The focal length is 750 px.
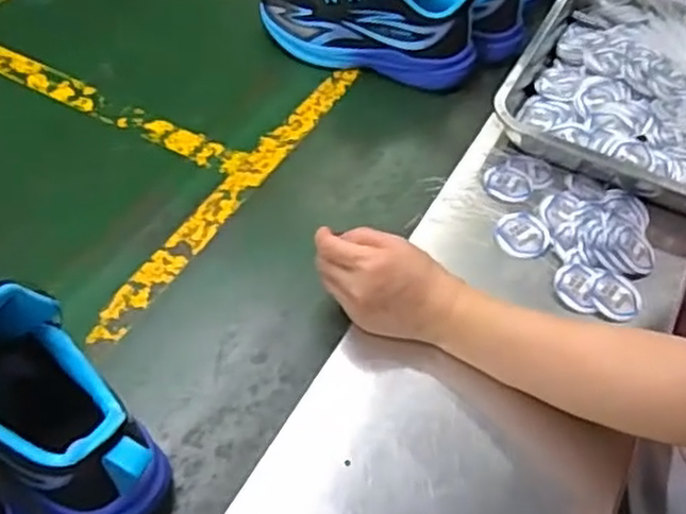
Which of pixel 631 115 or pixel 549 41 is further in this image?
pixel 549 41

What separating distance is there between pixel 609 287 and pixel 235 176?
360 millimetres

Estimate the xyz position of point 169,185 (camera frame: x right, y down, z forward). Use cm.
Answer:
(-16.3, -6.7, 72.3)

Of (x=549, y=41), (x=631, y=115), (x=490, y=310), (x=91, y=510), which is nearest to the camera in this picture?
(x=91, y=510)

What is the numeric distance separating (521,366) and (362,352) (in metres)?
0.124

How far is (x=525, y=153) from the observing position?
0.737m

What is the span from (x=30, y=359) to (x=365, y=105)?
46.2 centimetres

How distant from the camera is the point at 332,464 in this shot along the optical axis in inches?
20.80

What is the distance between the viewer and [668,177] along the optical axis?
680mm

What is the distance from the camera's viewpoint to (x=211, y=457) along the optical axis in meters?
0.550

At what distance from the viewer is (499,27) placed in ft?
2.739

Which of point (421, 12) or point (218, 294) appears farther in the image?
point (421, 12)

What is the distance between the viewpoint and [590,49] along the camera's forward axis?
0.808 metres

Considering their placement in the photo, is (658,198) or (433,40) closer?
(658,198)

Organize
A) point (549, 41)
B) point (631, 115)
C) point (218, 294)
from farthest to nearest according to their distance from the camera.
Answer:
1. point (549, 41)
2. point (631, 115)
3. point (218, 294)

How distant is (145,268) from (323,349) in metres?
0.173

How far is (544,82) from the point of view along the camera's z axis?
0.783 metres

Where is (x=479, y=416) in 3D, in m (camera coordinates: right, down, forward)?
(0.101, 0.118, 0.545)

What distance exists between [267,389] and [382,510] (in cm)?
13.3

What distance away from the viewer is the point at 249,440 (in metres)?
0.557

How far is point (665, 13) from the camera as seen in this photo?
2.732 feet

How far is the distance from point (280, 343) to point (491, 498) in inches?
8.17

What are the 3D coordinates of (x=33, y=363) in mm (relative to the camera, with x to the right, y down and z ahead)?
(-199, 69, 494)
